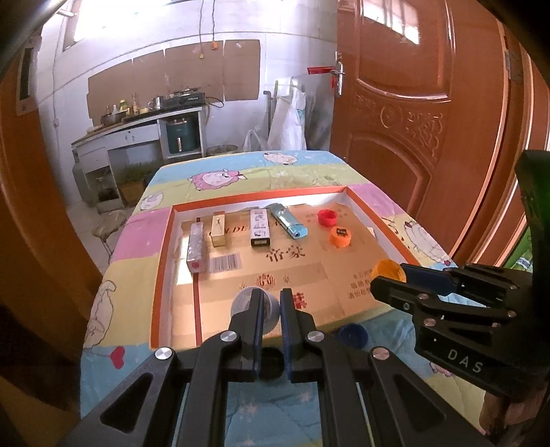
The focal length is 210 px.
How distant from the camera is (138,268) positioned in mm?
240

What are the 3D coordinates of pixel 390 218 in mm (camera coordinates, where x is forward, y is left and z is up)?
(350, -219, 41)

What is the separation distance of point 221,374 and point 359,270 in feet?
0.744

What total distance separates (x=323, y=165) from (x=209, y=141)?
1.651 metres

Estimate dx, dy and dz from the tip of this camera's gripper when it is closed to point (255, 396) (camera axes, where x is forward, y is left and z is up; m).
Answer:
(0.012, 0.015, -0.097)

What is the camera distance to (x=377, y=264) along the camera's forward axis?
0.155 m

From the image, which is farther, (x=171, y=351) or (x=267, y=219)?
(x=267, y=219)

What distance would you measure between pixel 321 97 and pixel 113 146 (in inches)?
67.15

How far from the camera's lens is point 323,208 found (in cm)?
35.0

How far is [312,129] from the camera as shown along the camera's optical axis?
1.513 m

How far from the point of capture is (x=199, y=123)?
1.338m

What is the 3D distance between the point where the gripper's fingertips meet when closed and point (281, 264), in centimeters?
12.0

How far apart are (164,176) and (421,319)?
22.82 inches

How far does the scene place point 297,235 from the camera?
0.284 metres

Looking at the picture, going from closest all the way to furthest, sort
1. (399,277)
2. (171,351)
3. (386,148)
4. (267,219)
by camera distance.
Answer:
1. (171,351)
2. (399,277)
3. (267,219)
4. (386,148)

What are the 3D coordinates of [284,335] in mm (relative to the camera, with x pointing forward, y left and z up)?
(84, -5, -41)

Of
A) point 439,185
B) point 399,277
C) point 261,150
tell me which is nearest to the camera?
point 399,277

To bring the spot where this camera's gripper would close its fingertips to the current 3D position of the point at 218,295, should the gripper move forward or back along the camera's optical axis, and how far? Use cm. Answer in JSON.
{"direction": "forward", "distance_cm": 8.6}

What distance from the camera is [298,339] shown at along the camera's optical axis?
7.8 centimetres

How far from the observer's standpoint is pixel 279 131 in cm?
137.7

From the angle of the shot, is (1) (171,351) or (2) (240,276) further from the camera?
(2) (240,276)

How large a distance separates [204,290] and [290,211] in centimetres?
19.2

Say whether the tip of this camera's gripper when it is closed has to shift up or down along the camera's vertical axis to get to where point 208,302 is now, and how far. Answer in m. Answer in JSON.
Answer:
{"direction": "down", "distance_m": 0.031}

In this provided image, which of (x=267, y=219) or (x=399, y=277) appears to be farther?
(x=267, y=219)

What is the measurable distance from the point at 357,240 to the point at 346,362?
9.68 inches

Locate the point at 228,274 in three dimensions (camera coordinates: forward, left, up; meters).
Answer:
(0.238, 0.052, -0.039)

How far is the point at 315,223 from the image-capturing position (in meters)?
0.316
